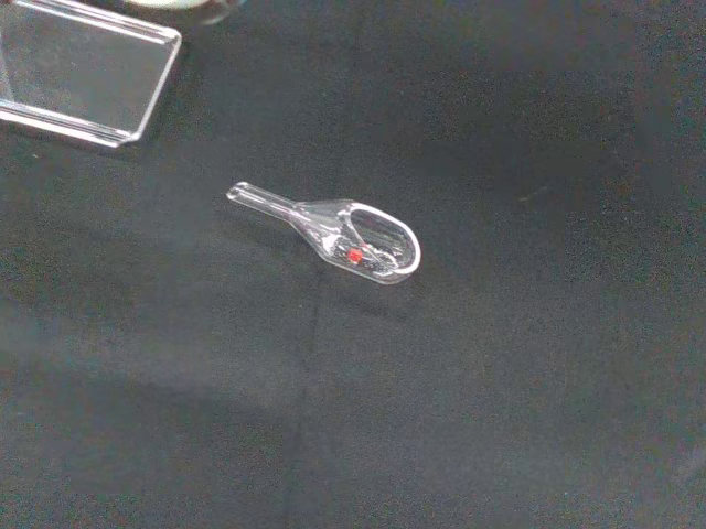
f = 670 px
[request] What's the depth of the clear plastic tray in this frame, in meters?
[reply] about 0.393 m
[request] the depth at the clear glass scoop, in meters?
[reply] about 0.368 m
